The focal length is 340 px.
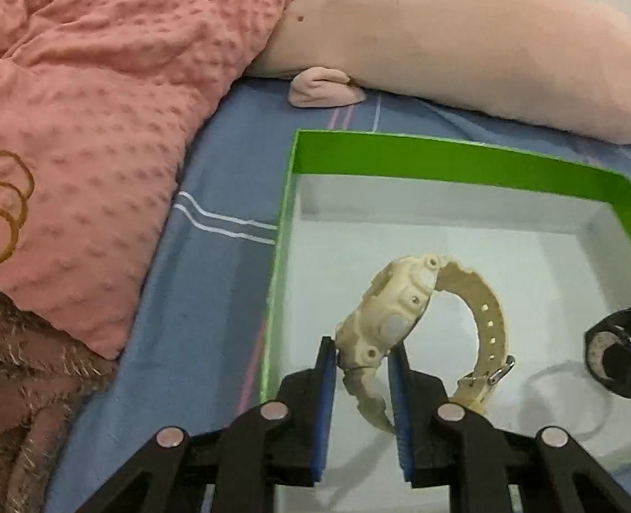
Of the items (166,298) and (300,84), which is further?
(300,84)

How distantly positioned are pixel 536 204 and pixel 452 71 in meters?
0.184

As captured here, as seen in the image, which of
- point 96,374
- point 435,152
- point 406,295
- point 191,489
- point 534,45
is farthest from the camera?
point 534,45

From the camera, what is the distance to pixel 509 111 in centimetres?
33.0

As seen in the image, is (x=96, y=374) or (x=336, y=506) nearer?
(x=336, y=506)

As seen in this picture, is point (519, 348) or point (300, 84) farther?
point (300, 84)

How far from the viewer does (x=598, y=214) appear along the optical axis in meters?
0.227

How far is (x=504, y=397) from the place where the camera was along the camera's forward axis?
167mm

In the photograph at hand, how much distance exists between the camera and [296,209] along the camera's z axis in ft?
0.795

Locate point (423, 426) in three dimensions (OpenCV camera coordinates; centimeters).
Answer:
(2.5, 4.1, 7.2)

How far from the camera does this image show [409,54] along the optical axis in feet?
1.028

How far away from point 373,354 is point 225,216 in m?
0.190

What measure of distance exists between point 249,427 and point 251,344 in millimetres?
125

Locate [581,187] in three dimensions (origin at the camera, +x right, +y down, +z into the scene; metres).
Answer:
(0.208, -0.057, 0.208)

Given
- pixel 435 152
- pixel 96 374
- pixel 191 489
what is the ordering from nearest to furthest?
1. pixel 191 489
2. pixel 96 374
3. pixel 435 152

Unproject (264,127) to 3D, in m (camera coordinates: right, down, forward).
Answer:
(-0.055, -0.133, 0.335)

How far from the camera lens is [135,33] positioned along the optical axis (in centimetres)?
21.9

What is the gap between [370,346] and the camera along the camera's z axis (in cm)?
9.9

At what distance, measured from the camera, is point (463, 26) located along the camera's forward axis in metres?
0.284

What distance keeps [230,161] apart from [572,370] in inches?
12.58

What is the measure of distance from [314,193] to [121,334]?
6.23 inches

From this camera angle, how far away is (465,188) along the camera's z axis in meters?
0.223

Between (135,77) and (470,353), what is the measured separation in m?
0.337
